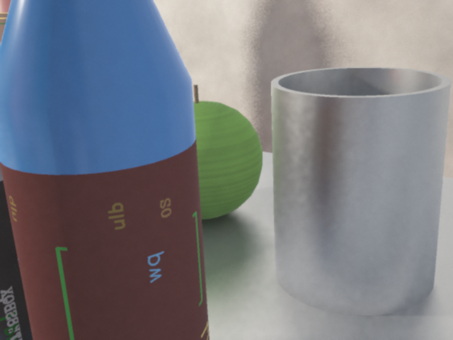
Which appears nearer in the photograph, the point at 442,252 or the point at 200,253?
the point at 200,253

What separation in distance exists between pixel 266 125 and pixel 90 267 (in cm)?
48.9

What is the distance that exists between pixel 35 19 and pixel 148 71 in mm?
26

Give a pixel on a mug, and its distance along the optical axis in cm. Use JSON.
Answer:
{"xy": [358, 185], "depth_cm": 20.5}

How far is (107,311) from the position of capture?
13.3cm

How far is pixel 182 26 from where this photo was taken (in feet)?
2.067

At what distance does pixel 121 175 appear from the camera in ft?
0.407

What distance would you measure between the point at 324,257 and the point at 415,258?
0.119 ft

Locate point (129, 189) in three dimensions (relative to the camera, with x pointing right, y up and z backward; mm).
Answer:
(-22, -4, -126)

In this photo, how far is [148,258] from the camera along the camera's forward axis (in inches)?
5.23

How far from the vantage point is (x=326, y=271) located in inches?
8.68

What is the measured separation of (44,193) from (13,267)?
0.060 meters

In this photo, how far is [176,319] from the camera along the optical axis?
0.469 ft

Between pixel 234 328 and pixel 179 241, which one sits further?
pixel 234 328

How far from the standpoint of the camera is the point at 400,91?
0.821ft

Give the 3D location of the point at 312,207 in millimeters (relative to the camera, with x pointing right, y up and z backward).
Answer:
(34, -15, -215)

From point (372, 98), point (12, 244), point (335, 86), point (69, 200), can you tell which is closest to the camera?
point (69, 200)

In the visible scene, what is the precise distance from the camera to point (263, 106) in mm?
602
